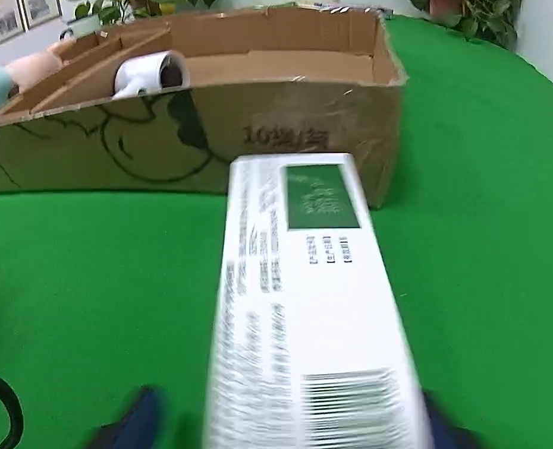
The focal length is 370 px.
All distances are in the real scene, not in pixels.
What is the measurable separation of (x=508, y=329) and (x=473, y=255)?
0.049m

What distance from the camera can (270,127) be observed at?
0.188 meters

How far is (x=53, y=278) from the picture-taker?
0.183 m

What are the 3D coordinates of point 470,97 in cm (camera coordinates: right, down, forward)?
(23.2, -16.6, 38.4)

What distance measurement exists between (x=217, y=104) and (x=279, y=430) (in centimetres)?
15.7

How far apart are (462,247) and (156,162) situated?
0.187m

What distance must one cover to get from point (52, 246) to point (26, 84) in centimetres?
20.5

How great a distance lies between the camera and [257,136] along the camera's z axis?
193 mm

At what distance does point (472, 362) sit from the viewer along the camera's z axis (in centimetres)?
13.2

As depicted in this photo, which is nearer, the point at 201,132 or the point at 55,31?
the point at 201,132

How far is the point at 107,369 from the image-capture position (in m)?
0.138

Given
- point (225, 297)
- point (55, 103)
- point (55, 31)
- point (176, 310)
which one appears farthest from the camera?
point (55, 31)

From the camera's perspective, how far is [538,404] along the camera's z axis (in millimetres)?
112

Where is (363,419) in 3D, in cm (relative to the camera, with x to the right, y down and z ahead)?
(2.3, 5.0, 8.4)

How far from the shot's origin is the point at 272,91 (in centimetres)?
17.5

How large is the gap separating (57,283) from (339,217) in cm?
15.6

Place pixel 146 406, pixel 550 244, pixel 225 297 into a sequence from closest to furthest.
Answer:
1. pixel 146 406
2. pixel 225 297
3. pixel 550 244

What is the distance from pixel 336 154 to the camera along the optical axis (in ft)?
0.617

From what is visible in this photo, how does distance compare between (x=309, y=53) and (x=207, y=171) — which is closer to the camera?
(x=207, y=171)

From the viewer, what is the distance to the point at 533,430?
0.341ft

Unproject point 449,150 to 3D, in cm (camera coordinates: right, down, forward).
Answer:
(13.9, -6.5, 27.0)

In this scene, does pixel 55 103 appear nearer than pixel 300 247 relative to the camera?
No

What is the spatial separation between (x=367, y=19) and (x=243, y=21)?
0.545 ft
